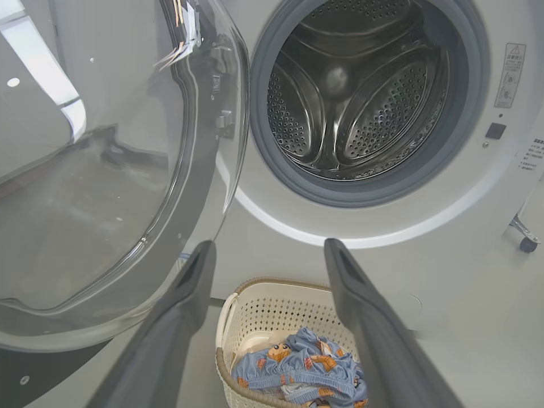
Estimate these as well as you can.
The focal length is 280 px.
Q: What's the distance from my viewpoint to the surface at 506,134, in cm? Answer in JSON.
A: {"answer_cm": 35.2}
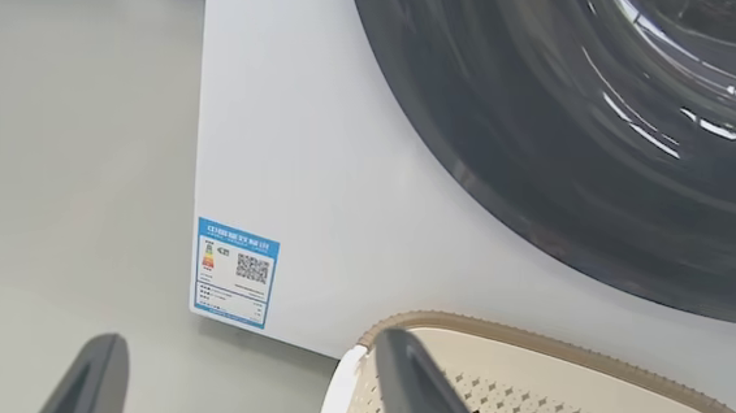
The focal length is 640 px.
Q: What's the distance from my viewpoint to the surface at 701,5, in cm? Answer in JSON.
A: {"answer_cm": 29.9}
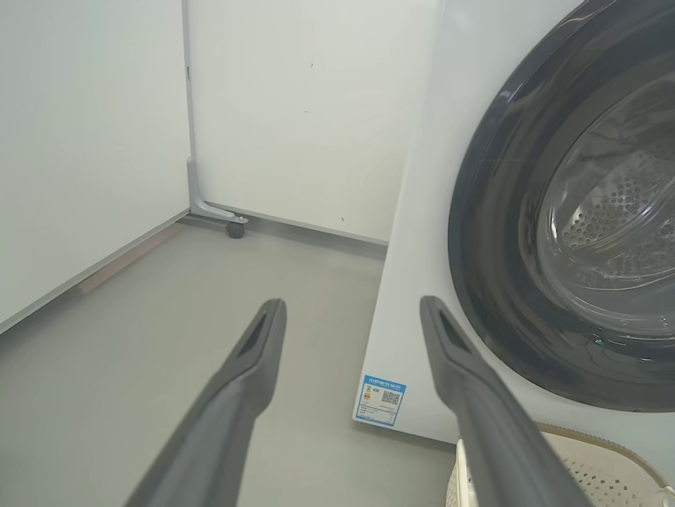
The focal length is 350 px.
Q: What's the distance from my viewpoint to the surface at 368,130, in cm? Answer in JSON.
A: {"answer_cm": 84.9}
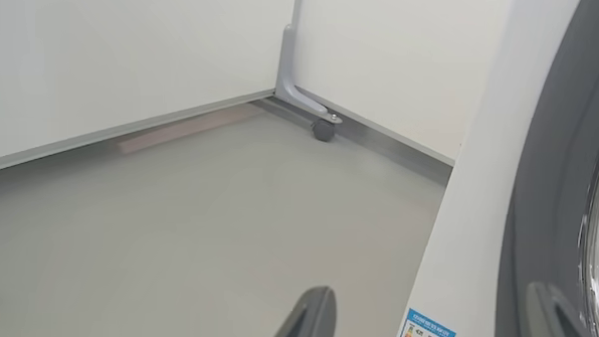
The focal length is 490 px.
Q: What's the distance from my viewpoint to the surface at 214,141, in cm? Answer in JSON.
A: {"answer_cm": 106.1}
